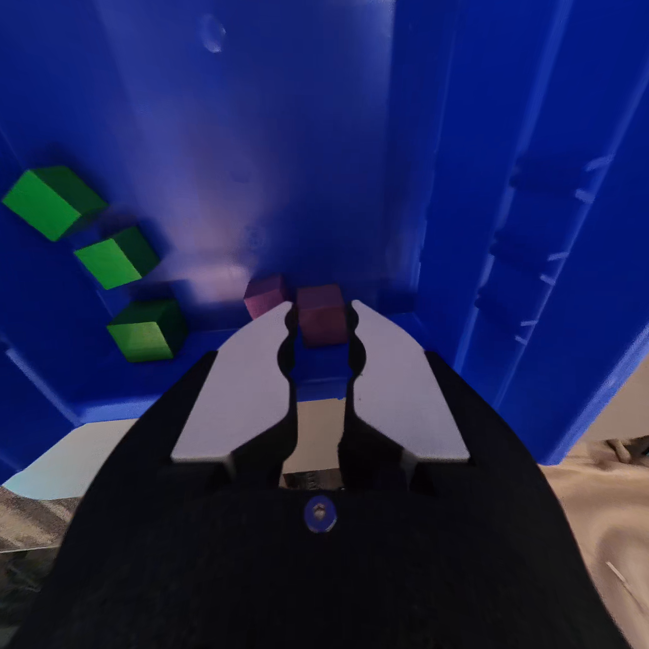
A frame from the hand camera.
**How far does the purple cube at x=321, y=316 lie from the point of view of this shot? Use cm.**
Somewhere near 14.0 centimeters.

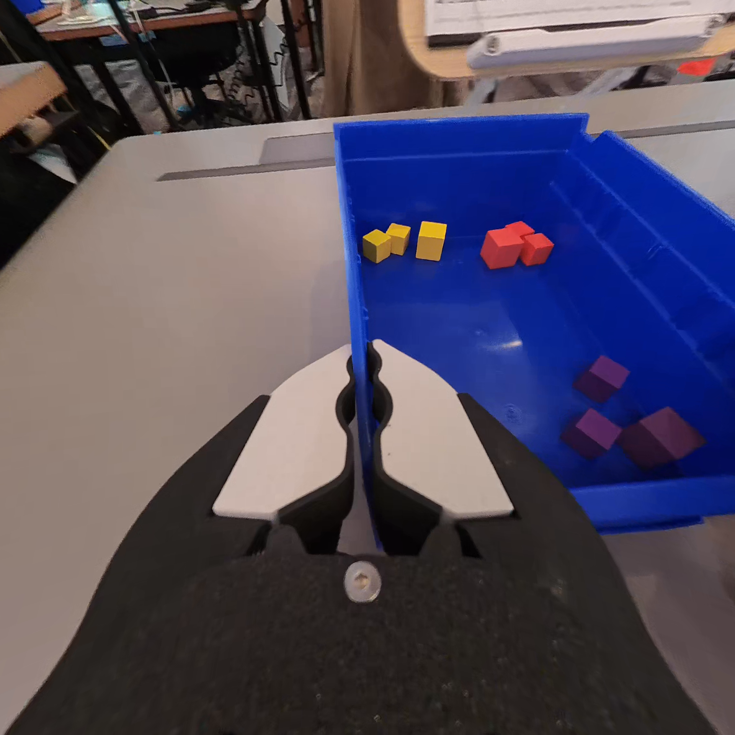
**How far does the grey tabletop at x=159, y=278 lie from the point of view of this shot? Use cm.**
Somewhere near 32.9 centimeters.

